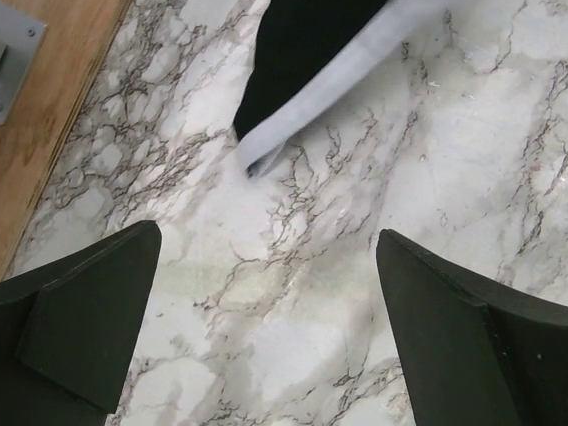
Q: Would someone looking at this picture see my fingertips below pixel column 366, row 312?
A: Nope.
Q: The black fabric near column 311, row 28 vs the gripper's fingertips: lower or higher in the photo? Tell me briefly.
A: The black fabric near column 311, row 28 is higher in the photo.
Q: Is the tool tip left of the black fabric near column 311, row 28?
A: Yep
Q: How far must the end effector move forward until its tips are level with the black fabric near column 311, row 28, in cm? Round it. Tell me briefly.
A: 17 cm forward.
